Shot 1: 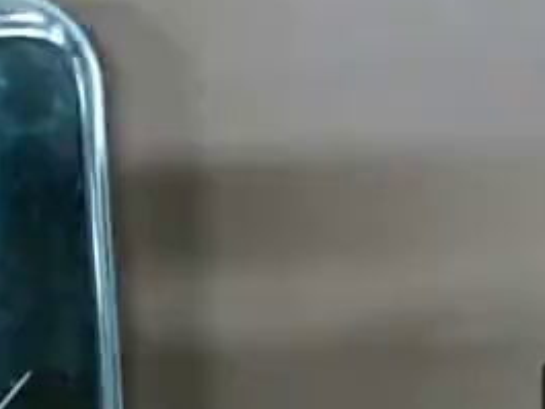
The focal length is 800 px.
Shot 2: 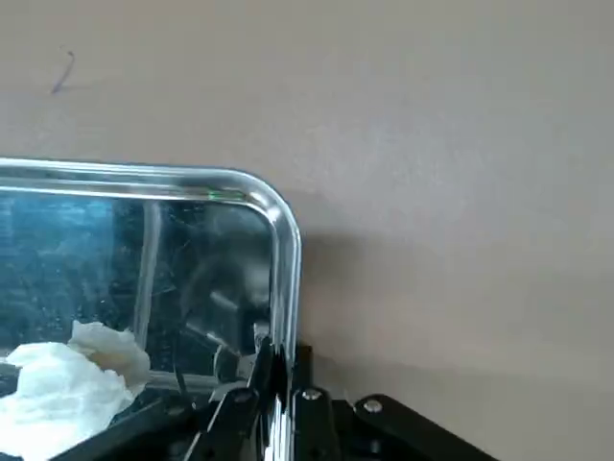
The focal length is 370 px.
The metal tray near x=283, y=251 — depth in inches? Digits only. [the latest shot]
6.0
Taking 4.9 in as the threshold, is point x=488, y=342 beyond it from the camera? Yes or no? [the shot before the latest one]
yes
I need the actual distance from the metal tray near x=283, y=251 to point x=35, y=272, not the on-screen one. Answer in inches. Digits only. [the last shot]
4.1
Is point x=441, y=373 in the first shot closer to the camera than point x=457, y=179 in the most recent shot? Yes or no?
no
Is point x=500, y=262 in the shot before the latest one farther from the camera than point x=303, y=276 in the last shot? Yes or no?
yes
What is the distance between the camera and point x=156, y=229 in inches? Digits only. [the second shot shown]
6.1
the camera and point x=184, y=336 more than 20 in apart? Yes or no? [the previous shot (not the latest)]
no
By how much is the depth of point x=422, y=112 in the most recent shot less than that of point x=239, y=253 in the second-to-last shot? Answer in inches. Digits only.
3.1
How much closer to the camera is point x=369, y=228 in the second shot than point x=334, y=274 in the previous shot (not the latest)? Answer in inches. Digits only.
2.9
